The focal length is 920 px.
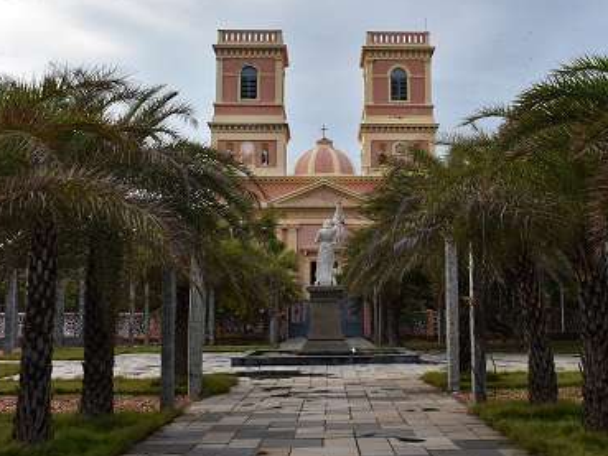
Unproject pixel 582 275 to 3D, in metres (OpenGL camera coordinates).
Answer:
(3.28, -0.57, -10.65)

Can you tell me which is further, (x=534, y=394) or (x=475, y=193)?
(x=534, y=394)

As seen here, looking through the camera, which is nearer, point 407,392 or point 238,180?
point 238,180

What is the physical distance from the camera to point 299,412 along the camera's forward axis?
14430 mm

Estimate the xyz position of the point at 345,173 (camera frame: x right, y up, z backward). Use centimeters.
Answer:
(306, 403, -6824)

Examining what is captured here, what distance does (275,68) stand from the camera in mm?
68683

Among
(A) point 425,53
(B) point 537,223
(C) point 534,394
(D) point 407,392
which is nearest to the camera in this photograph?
(B) point 537,223

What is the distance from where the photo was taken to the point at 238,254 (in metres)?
24.7

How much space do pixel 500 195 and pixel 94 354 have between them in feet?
18.8

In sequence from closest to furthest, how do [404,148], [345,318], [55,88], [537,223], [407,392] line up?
[55,88] → [537,223] → [407,392] → [404,148] → [345,318]

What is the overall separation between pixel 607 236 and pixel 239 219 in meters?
7.98

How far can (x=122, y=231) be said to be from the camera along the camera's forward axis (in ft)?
34.0

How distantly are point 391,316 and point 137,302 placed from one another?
1440 centimetres

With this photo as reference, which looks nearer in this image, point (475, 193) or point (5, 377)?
point (475, 193)

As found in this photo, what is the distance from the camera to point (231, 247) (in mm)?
25147

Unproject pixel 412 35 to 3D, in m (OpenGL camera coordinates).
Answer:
(8.26, 14.68, -69.34)

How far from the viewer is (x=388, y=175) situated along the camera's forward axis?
20.8 meters

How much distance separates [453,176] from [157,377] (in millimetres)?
10563

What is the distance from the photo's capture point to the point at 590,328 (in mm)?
10603

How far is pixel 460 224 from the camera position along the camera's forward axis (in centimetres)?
1171

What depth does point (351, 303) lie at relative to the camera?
5052 cm

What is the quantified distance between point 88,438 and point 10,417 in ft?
11.1

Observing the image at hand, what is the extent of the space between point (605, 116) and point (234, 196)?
6.95 metres
